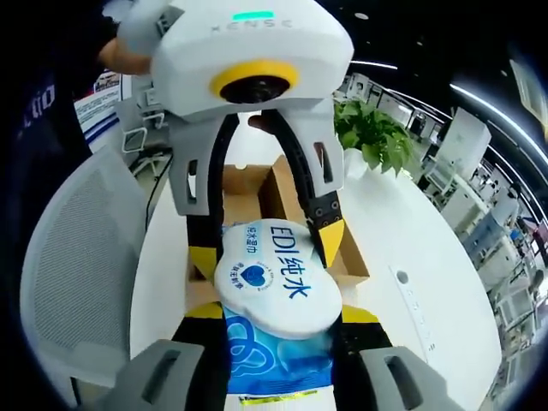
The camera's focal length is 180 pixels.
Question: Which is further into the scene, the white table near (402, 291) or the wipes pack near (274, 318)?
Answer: The white table.

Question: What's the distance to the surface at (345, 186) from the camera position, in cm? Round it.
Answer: About 61cm.

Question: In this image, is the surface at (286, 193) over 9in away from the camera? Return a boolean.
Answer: True

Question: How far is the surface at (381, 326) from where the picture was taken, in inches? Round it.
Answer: About 3in.

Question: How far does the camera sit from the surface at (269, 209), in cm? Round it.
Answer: About 41cm.

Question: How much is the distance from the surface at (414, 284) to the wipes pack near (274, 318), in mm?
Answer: About 466mm.

